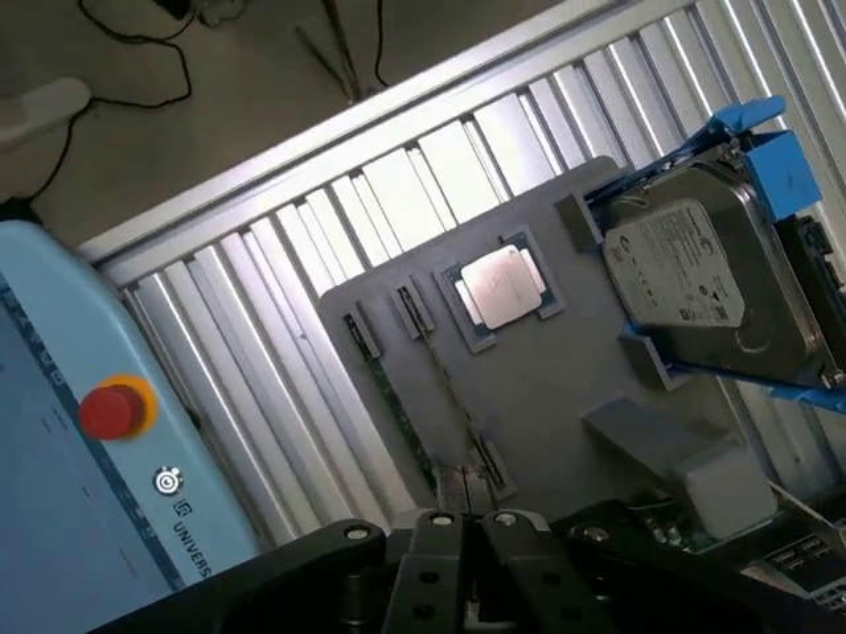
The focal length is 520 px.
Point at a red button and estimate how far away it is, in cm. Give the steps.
Position in the image: (113, 410)
Edge pixels: (112, 386), (112, 439)
Span in pixels = 439 − 386 = 53 px
Physical span ≈ 2.8 cm
Depth = focal length × physical span / span in pixels = 520 × 2.8 / 53 = 27.5 cm
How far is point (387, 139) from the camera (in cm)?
33.1
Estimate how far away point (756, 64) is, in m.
0.33
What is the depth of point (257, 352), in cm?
33.5
